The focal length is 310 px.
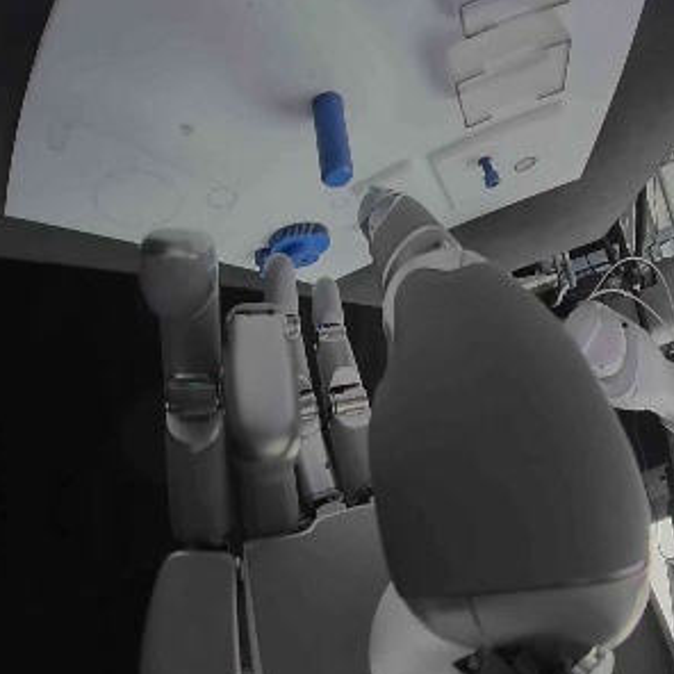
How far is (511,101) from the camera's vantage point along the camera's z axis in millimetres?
139

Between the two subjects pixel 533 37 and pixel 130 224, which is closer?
pixel 533 37

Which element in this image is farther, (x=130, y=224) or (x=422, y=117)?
(x=130, y=224)

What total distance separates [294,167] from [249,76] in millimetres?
77

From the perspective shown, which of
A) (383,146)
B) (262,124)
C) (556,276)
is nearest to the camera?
(262,124)

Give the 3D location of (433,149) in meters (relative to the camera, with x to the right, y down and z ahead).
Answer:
(0.070, -0.116, 0.207)

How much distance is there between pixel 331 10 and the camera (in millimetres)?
104

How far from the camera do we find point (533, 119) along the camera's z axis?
17.0cm

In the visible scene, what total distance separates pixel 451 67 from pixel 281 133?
10.2 centimetres

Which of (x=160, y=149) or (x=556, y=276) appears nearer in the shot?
(x=160, y=149)

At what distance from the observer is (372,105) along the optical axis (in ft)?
0.528

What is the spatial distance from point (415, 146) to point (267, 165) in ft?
0.349

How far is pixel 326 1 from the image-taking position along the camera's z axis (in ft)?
0.327

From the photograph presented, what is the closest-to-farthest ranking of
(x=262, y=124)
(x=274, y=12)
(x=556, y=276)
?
(x=274, y=12), (x=262, y=124), (x=556, y=276)

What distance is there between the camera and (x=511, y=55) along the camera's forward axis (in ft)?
0.364

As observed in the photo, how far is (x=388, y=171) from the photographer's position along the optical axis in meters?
0.224

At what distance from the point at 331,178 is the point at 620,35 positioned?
0.197 metres

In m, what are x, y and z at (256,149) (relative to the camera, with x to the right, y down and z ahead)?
(-0.053, -0.092, 0.175)

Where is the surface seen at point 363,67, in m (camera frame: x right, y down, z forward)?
(0.009, -0.112, 0.134)

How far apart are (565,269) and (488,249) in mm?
1177

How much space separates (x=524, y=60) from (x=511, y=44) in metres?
0.013

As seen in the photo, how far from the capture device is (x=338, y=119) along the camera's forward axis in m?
0.137

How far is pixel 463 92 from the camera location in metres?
0.132
